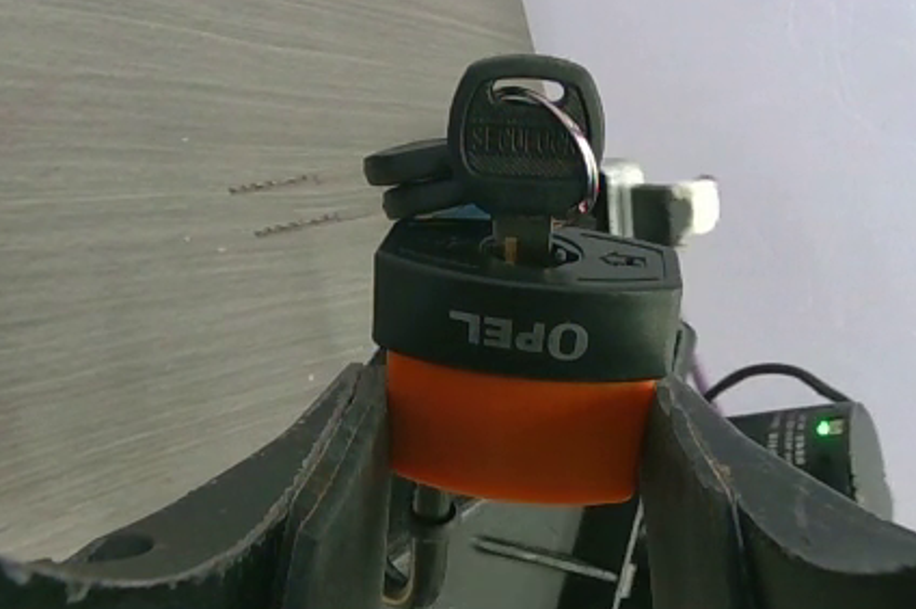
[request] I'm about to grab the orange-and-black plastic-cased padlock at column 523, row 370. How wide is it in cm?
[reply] 4.3 cm.
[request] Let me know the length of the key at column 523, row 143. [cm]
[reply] 3.0 cm.
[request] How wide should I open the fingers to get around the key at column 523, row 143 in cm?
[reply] 2.1 cm.
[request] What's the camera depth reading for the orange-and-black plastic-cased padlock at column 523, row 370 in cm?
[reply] 12.3 cm.
